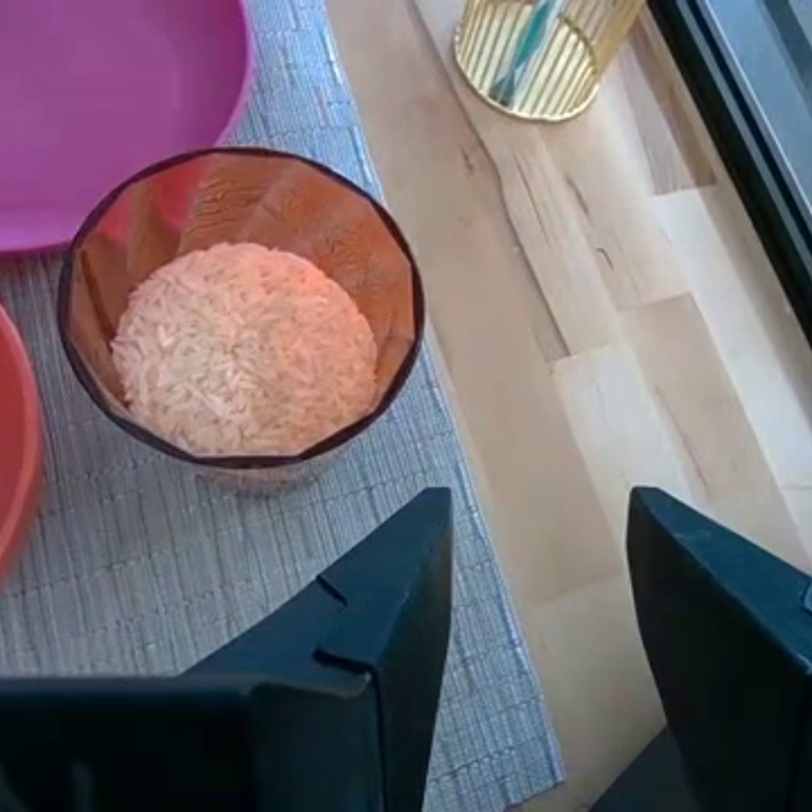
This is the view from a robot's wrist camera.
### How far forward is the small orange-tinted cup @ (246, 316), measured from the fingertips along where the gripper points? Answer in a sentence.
The axial distance from the jaws to the small orange-tinted cup @ (246, 316) is 118 millimeters.

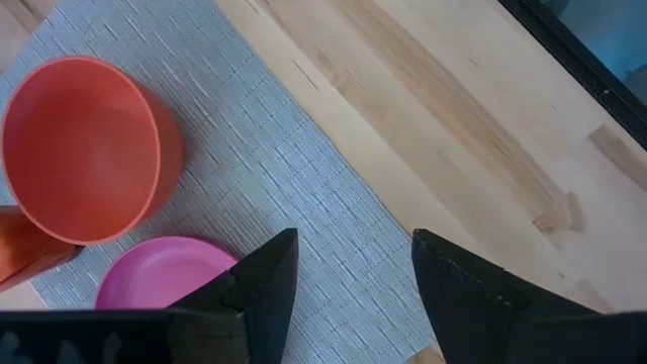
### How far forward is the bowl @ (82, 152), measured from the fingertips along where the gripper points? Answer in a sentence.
The axial distance from the jaws to the bowl @ (82, 152) is 206 millimeters.

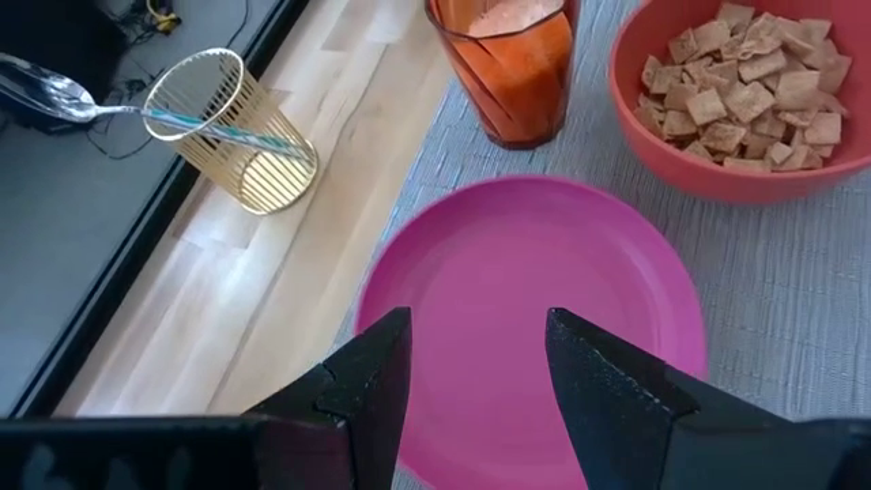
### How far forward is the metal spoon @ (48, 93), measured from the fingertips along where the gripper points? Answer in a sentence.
The axial distance from the jaws to the metal spoon @ (48, 93) is 184 millimeters.

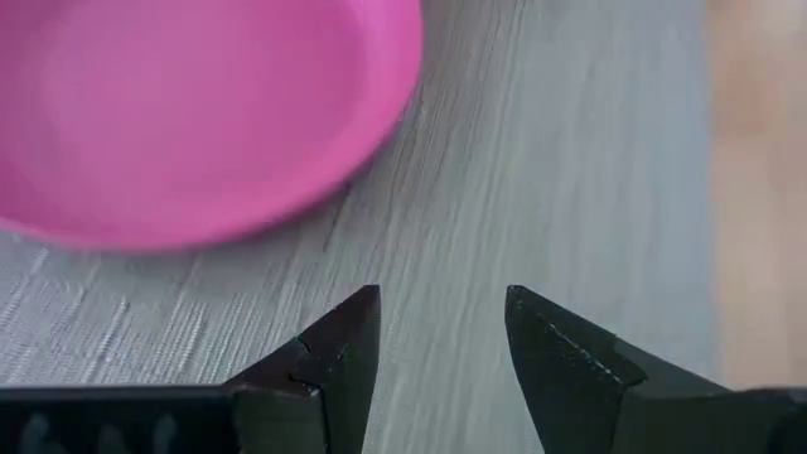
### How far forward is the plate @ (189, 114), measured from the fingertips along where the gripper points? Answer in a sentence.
The axial distance from the jaws to the plate @ (189, 114) is 78 millimeters.

